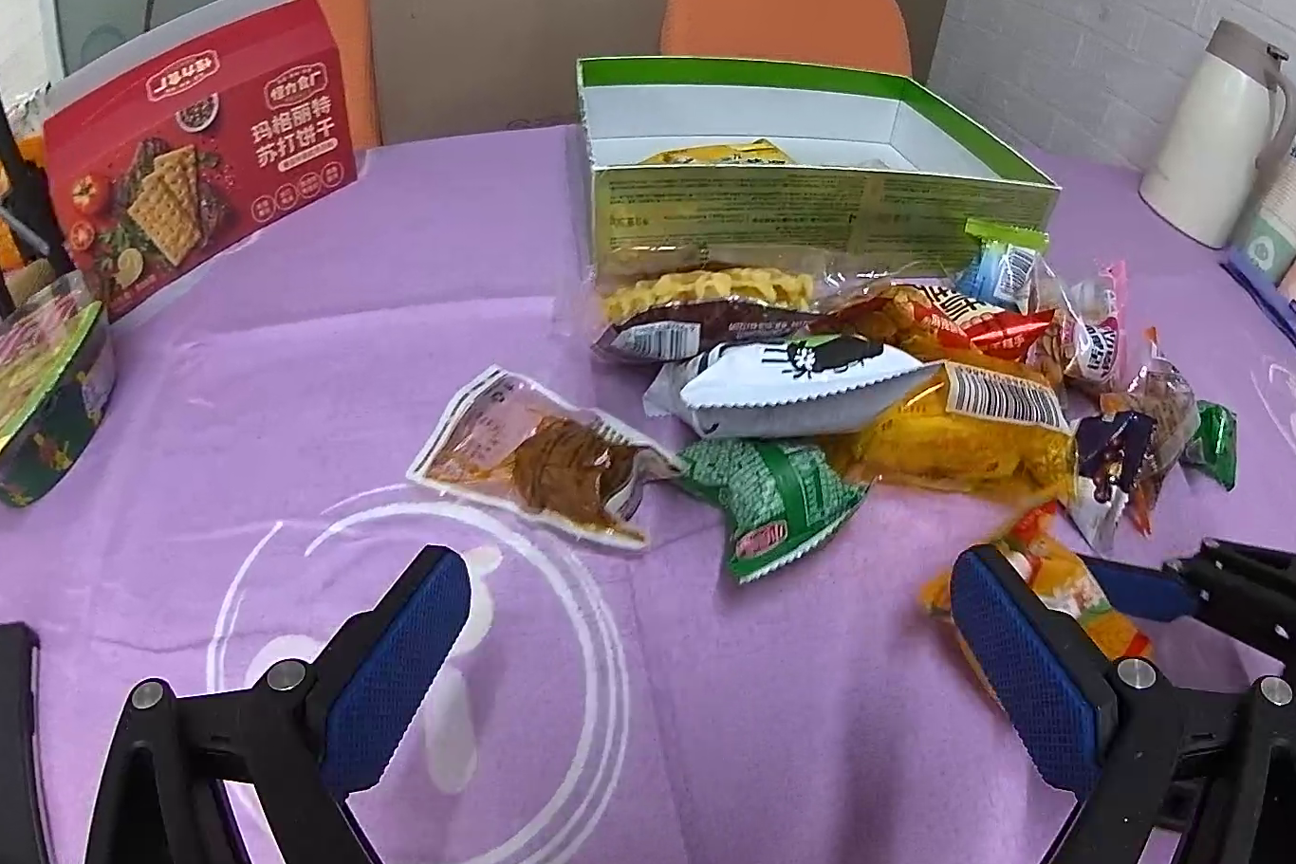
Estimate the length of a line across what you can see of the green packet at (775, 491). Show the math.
Actual size ≈ 4.0 cm
Edge pixels: (746, 440), (810, 551)
Apparent size = √((810 - 746)² + (551 - 440)²) = 128 px
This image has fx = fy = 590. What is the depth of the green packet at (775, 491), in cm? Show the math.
Distance from the camera = focal length × actual size / apparent size = 590 × 4.0 / 128 = 18.4 cm
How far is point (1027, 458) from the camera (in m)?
0.20
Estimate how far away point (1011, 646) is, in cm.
8.2
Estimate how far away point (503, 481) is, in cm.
19.5
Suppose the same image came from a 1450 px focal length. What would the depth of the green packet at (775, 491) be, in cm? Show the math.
Distance from the camera = focal length × actual size / apparent size = 1450 × 4.0 / 128 = 45.3 cm
